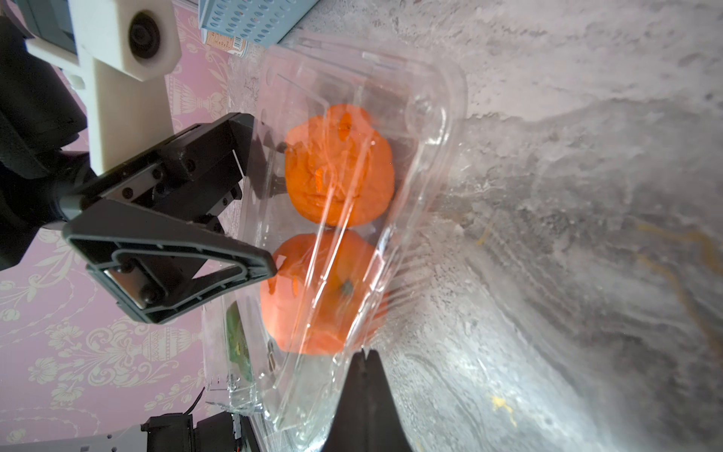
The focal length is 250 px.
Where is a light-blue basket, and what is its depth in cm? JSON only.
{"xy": [260, 21], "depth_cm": 27.0}
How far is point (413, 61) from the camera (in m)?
0.150
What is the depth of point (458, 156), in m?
0.127
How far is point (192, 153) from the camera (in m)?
0.171
